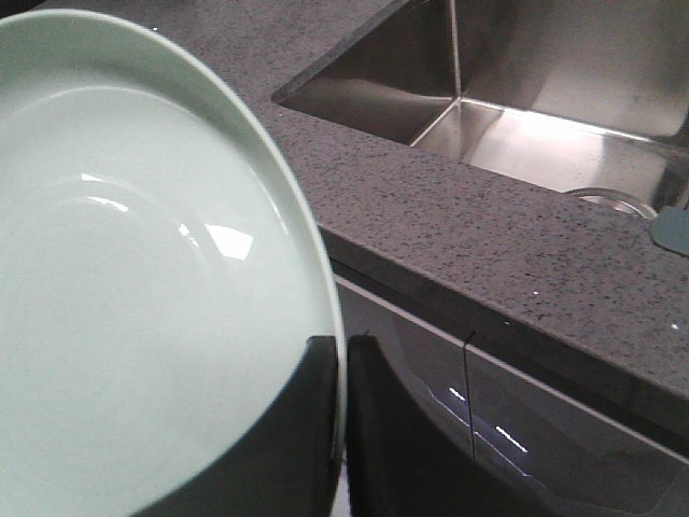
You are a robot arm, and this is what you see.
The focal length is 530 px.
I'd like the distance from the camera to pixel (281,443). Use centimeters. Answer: approximately 7.4 cm
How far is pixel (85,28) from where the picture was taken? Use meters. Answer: approximately 0.152 m
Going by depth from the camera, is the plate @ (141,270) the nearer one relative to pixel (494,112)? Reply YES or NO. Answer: YES
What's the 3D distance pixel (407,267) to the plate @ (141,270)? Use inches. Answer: approximately 8.5 in
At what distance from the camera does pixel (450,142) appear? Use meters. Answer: approximately 0.726 m
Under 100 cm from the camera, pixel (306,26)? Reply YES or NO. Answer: YES
